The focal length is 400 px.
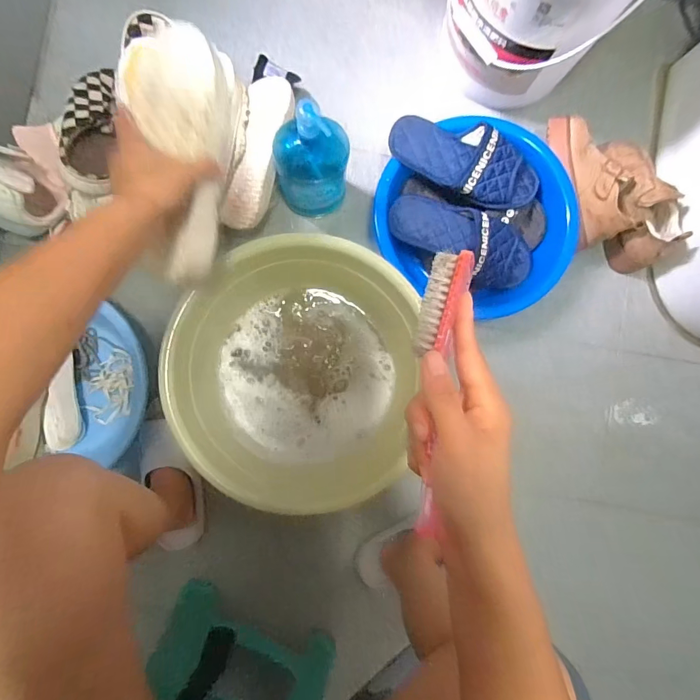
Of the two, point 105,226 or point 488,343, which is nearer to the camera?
point 105,226

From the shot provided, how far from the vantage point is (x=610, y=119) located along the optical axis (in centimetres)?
79.9

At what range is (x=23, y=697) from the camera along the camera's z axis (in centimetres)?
30.4

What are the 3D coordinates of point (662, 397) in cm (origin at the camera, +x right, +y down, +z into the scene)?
(61.2, 9.4, 79.2)

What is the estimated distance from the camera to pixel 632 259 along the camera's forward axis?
73.7 cm

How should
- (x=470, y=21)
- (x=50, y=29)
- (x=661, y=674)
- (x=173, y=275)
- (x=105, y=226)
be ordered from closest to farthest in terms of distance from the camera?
(x=105, y=226), (x=173, y=275), (x=470, y=21), (x=50, y=29), (x=661, y=674)

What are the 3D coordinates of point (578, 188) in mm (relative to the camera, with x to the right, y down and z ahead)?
(390, -275, 690)

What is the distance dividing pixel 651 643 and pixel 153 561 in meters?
1.022

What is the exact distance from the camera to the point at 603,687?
876 millimetres

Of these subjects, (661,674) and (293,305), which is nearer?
(293,305)

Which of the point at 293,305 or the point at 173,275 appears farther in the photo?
the point at 293,305

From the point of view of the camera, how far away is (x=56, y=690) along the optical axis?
0.321m

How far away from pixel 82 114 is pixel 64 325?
561 mm

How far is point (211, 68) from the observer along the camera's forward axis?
40.0 centimetres

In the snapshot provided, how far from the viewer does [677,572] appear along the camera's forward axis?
86.8 cm

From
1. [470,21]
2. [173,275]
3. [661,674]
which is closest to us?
[173,275]

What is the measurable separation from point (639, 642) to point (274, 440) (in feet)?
2.950

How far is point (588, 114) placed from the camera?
2.628 feet

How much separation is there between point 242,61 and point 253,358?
553 mm

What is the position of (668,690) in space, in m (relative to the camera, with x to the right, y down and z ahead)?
(0.652, 0.695, 0.826)

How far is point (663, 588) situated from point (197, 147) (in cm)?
118.2

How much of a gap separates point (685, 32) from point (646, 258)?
49.3 cm

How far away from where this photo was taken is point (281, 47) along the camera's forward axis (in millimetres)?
761
